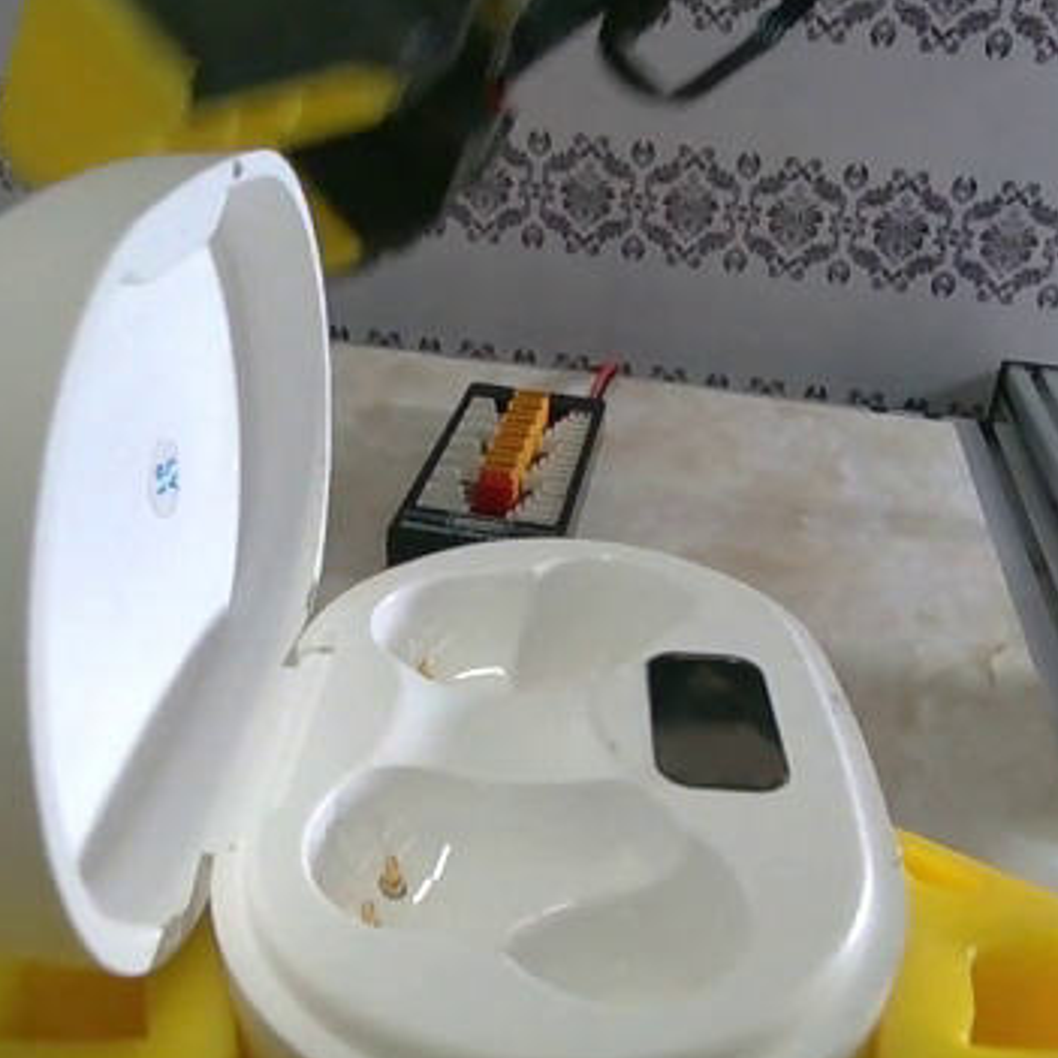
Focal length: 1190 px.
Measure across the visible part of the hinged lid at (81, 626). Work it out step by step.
Real size ≈ 4.1 cm
Endpoints: (56, 957), (118, 164)
Size in the image = √((118 - 56)² + (957 - 164)²) = 795 px
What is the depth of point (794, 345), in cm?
70.3
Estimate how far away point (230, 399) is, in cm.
9.4
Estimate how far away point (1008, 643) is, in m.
0.446
